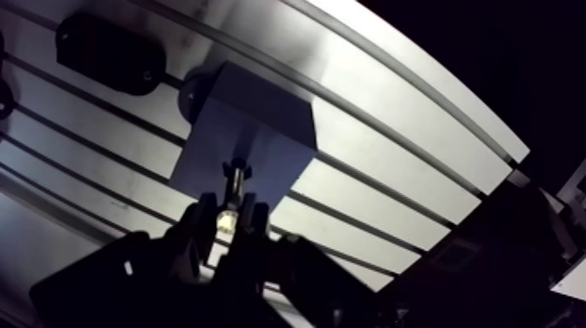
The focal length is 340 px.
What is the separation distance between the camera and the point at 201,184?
8.64 inches

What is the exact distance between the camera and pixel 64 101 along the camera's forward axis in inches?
9.96

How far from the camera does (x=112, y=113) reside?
0.866 feet

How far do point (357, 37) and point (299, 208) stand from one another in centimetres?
17.0

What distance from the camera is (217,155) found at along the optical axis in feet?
0.678

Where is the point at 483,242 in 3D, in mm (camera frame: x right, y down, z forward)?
(1227, 442, 1826)

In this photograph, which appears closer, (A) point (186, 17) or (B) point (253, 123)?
(B) point (253, 123)

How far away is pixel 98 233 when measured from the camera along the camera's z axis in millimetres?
354

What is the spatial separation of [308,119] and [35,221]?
1.191 feet

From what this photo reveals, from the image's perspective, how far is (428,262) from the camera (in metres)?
1.912

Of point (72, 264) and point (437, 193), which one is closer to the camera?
point (72, 264)

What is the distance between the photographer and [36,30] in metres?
0.209

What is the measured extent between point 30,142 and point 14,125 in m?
0.028

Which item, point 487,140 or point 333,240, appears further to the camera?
point 333,240

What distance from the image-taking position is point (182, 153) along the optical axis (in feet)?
0.675

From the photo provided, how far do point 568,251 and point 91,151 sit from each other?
1.872m

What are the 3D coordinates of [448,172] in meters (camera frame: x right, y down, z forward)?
(0.159, -0.001, 0.307)

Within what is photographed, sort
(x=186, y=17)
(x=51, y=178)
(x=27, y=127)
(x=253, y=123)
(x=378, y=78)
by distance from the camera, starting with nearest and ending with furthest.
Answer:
(x=253, y=123)
(x=186, y=17)
(x=378, y=78)
(x=27, y=127)
(x=51, y=178)

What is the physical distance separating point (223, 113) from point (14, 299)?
2.176 feet

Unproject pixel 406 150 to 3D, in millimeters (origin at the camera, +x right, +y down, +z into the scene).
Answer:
(104, -20, 285)

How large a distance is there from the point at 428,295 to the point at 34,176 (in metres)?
2.407

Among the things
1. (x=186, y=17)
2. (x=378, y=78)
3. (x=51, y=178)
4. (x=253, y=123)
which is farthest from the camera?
(x=51, y=178)

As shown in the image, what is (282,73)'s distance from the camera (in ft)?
0.819
